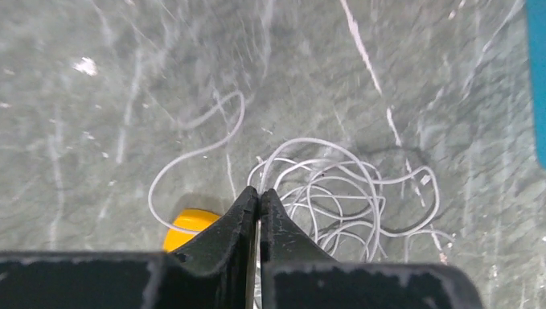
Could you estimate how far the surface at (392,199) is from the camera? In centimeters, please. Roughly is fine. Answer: 27cm
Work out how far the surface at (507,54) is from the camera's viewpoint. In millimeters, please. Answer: 253mm
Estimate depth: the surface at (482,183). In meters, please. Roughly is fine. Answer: 0.27m
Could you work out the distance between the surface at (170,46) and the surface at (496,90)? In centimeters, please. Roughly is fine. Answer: 24cm
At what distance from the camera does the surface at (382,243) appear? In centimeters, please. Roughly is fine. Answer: 27cm
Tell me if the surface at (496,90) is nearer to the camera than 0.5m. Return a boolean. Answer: true
